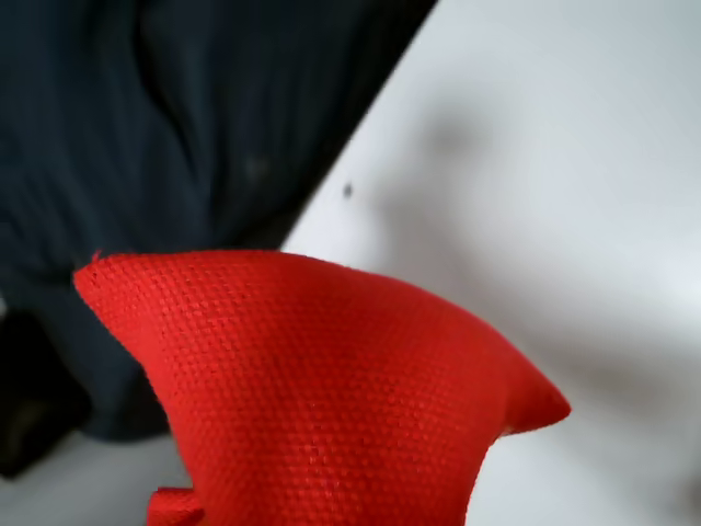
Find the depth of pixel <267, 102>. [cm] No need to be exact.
35
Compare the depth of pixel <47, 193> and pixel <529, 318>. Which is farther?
pixel <47, 193>
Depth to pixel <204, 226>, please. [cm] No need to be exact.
43
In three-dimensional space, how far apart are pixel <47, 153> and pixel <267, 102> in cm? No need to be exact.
25
